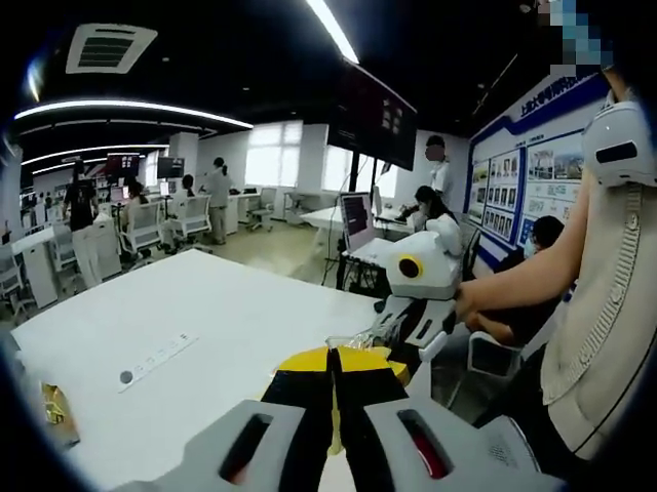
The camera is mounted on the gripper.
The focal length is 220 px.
measured depth of point (x=187, y=188) (cm) = 274
more remote of point (x=488, y=231) and point (x=255, y=128) = point (x=255, y=128)
distance from camera to point (x=296, y=312) (cm) = 64
depth to point (x=470, y=217) (cm) = 345
